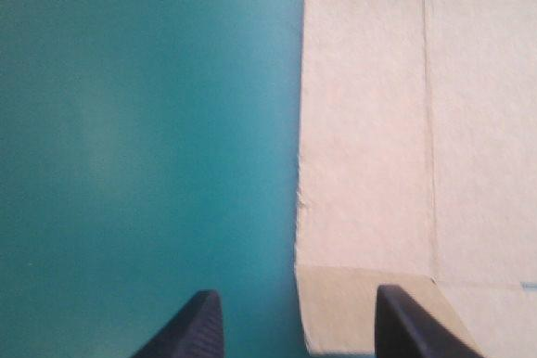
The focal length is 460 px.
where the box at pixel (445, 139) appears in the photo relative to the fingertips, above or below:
Above.
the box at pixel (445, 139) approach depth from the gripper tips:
0.24m.
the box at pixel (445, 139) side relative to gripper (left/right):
Right.
